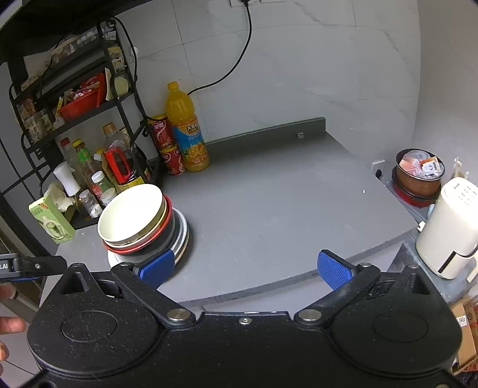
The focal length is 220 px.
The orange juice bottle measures 7.7 centimetres across.
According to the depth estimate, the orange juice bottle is 55.5 centimetres from the camera.
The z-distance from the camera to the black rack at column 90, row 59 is 43.9 centimetres.
